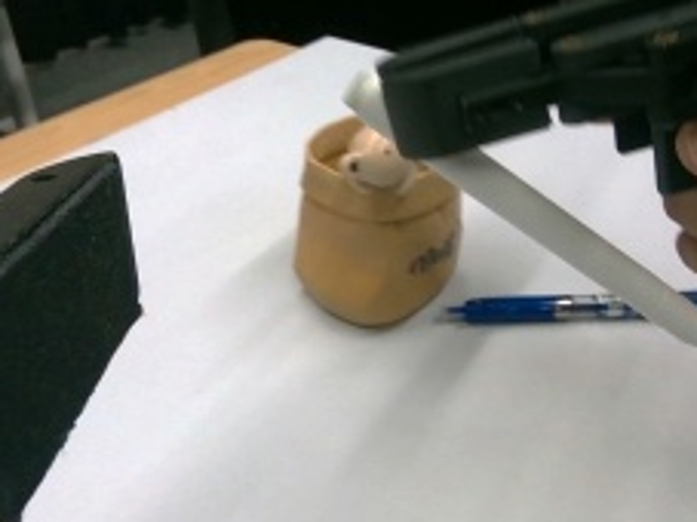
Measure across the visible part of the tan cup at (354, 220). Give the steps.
True size ~ 7.4 cm
Edges: (298, 215), (457, 230)
Size in pixels = sqrt((457 - 298)**2 + (230 - 215)**2) = 160 px
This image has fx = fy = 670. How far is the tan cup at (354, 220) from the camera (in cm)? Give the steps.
Distance from the camera = focal length * true size / size in pixels = 670 * 7.4 / 160 = 31.0 cm
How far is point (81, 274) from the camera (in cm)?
8.3
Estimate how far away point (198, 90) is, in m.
0.59
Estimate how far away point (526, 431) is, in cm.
26.7
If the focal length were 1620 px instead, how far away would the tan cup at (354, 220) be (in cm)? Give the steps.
Distance from the camera = focal length * true size / size in pixels = 1620 * 7.4 / 160 = 74.9 cm
